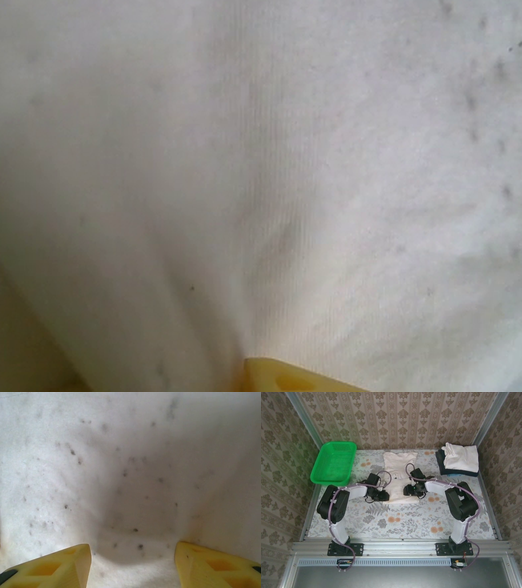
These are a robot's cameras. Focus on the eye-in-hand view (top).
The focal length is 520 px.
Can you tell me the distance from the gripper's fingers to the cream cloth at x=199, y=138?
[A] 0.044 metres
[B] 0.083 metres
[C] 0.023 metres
A
